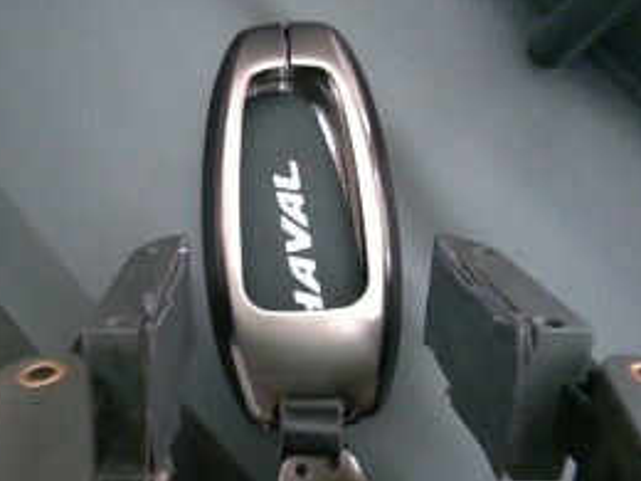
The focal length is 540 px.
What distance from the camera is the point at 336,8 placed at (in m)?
0.14

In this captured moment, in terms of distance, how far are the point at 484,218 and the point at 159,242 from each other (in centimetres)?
7.9

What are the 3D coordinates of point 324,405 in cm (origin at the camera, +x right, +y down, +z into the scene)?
(0.0, 2.8, 9.2)

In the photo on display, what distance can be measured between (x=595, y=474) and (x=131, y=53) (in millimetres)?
127

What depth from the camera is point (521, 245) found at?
0.13 metres

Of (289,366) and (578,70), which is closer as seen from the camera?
(289,366)

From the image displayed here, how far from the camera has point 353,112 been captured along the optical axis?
0.10m

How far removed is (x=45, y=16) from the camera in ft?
0.43

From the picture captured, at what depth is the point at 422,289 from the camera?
5.08 inches

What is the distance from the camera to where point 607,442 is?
2.55 inches

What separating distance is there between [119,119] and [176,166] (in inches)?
0.74

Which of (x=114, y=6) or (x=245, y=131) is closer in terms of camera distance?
(x=245, y=131)

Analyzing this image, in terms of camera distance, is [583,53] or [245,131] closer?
[245,131]

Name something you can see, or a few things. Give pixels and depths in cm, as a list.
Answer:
- car key (304,233): 9.4 cm

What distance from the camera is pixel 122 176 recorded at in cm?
12.7

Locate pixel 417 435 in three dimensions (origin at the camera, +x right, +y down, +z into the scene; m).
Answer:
(0.022, 0.044, 0.124)

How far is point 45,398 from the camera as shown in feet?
0.19

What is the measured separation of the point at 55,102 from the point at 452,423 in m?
0.12
